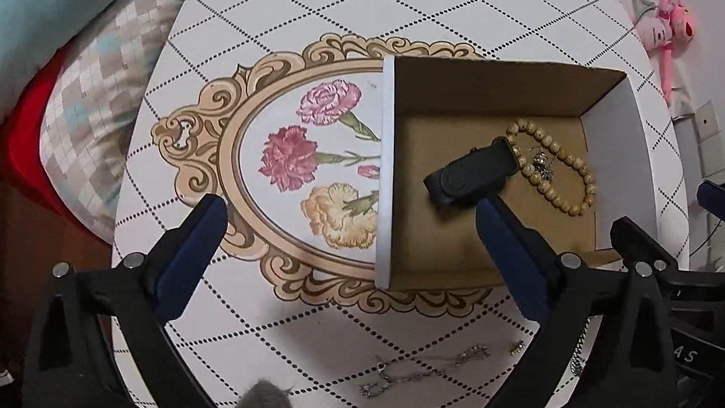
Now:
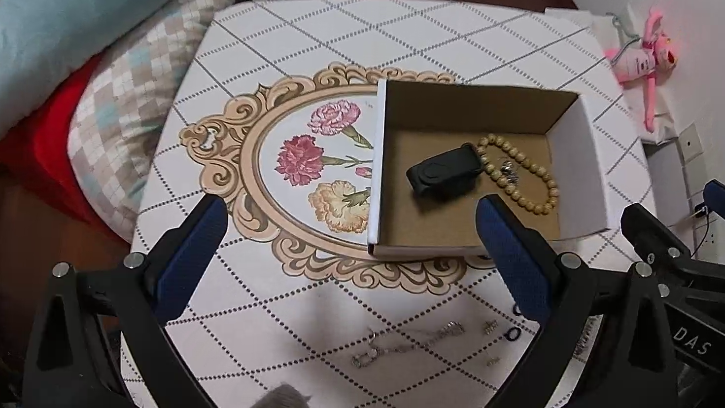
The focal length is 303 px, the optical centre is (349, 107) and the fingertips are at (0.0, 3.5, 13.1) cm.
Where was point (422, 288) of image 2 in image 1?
[440, 311]
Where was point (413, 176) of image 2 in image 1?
[434, 184]
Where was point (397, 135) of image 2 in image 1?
[409, 124]
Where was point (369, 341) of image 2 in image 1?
[379, 370]
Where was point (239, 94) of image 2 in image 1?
[215, 79]
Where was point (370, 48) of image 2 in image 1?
[371, 14]
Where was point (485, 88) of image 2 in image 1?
[515, 64]
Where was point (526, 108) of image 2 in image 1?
[561, 87]
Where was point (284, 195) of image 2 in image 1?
[272, 203]
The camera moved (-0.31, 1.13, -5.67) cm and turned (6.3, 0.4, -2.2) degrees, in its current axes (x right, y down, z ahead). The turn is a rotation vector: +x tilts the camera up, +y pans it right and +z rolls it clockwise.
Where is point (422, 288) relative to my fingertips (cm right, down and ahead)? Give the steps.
Same point in image 1: (440, 311)
Lens distortion: too large to triangulate
Depth by eye ≈ 20.0 cm
Right of the camera ≈ 5.6 cm
Down from the camera ≈ 14.1 cm
Offset = (right, down, depth) − fingertips = (5.6, 14.1, 20.0) − (0.0, 3.5, 13.1) = (5.6, 10.6, 6.9) cm
Is that point where the fingertips would close? no
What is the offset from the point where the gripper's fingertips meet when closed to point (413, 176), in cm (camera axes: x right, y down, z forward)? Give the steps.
Same point in image 1: (434, 184)
Lens distortion: small
Corrected for the turn = (434, 184) rotated by (-6.3, -0.4, 2.2) degrees = (431, 224)
Shift in y = 224 − 176 = 48 px
Pixels from centre = 224 − 107 = 117 px
Depth = (focal length × move down − pixels from centre × move ahead) / shift = (303 × 1.13 − 117 × (-5.67)) / 48 = (342.39 − (-663.39)) / 48 = 1005.78 / 48 = 21.0 cm
Right of the camera ≈ 4.6 cm
Down from the camera ≈ 4.9 cm
Offset = (right, down, depth) − fingertips = (4.6, 4.9, 21.0) − (0.0, 3.5, 13.1) = (4.6, 1.4, 7.9) cm
Is that point where the fingertips would close? no
